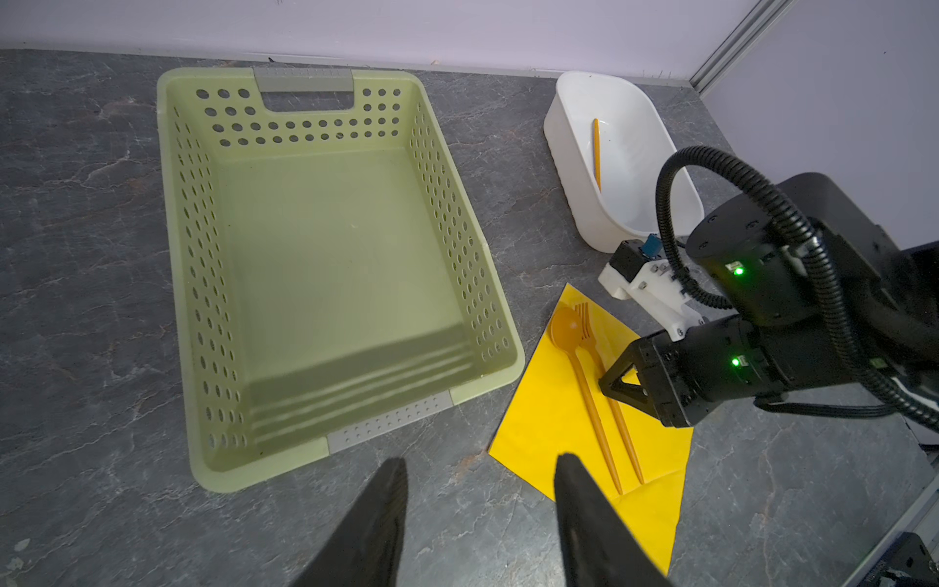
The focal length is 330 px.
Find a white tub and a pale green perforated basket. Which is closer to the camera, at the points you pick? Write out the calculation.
White tub: at (559, 142), depth ≈ 43.9 cm
Pale green perforated basket: at (488, 284), depth ≈ 27.9 cm
Comparison: 27.9 < 43.9
Answer: pale green perforated basket
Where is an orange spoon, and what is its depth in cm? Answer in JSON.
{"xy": [564, 326], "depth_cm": 36.1}
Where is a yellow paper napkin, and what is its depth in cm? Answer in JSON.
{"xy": [549, 432], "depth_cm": 32.4}
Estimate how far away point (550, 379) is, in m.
0.345
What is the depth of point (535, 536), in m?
0.288
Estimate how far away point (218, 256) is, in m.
0.274
